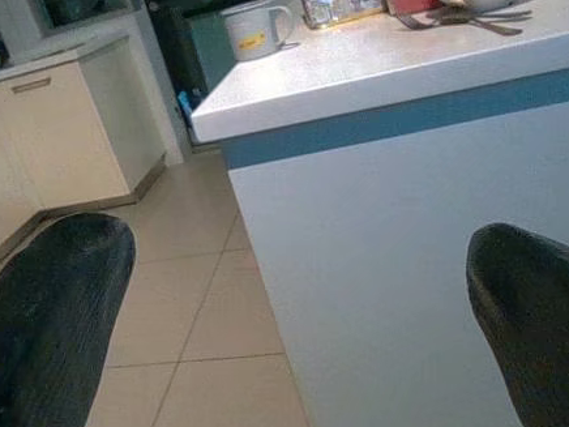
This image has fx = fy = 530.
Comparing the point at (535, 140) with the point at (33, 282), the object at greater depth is the point at (535, 140).
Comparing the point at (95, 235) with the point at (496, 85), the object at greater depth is the point at (496, 85).
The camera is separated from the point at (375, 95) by 22 inches.
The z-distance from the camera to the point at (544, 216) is 24 inches.
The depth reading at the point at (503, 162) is 23 inches.
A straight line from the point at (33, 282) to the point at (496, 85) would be 22 inches long.
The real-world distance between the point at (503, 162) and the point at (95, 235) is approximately 22 inches.
